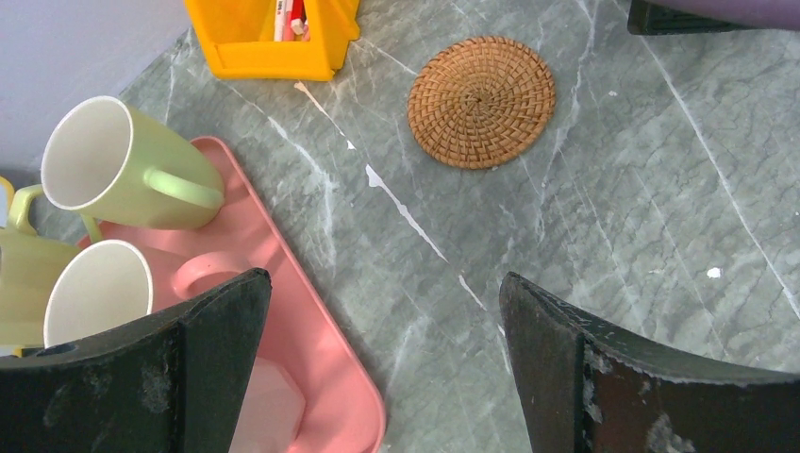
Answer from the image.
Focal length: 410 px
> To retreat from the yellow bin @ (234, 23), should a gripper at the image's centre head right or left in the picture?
Right.
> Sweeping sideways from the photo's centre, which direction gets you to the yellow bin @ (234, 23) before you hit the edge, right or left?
Left.
